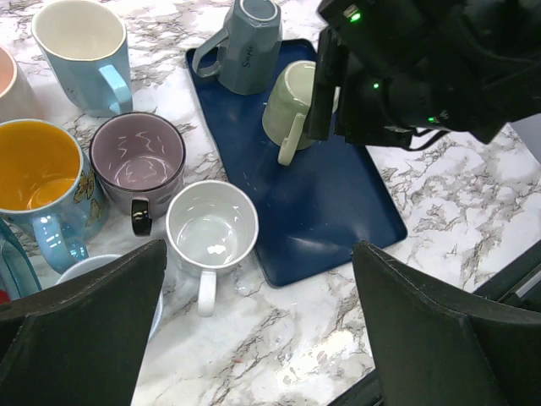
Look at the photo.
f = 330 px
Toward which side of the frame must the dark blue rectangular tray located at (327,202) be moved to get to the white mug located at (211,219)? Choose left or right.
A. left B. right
A
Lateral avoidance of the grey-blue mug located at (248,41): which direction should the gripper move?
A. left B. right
B
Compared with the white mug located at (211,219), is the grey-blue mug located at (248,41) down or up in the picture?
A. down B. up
B
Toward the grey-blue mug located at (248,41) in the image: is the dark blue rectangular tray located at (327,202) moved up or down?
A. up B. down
A
